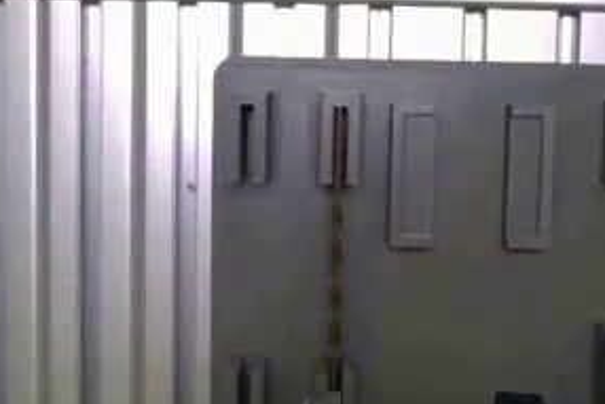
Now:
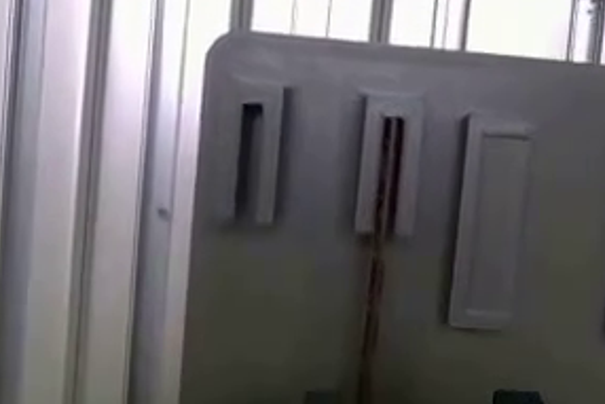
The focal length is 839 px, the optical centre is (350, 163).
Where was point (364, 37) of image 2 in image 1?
[321, 53]
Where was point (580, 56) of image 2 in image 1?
[471, 55]
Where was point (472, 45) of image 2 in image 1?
[395, 53]
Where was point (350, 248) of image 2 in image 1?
[317, 195]
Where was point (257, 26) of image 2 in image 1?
[246, 52]
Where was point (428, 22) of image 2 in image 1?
[364, 39]
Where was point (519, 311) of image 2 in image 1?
[440, 235]
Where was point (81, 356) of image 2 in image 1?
[141, 287]
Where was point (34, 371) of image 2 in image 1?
[109, 300]
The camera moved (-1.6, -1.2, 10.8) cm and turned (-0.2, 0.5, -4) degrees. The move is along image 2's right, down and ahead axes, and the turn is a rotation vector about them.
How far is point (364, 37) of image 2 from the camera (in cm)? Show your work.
In image 1: (321, 53)
Lens distortion: small
With the camera's turn undone = (321, 53) rotated by (0.2, -0.5, 4) degrees = (322, 48)
Disparity in x = 322 - 364 = -42 px
Pixels from centre = 322 - 350 = -28 px
Depth = (focal length * move right - pixels from centre * move ahead) / disparity = (839 * (-1.6) - (-28) * 10.8) / (-42) = (-1342.4 - (-302.4)) / (-42) = -1040 / (-42) = 24.8 cm
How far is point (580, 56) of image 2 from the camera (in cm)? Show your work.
In image 1: (471, 55)
Lens distortion: small
With the camera's turn undone = (471, 55) rotated by (0.2, -0.5, 4) degrees = (471, 61)
Disparity in x = 471 - 580 = -109 px
Pixels from centre = 471 - 350 = 121 px
Depth = (focal length * move right - pixels from centre * move ahead) / disparity = (839 * (-1.6) - 121 * 10.8) / (-109) = (-1342.4 - 1306.8) / (-109) = -2649.2 / (-109) = 24.3 cm
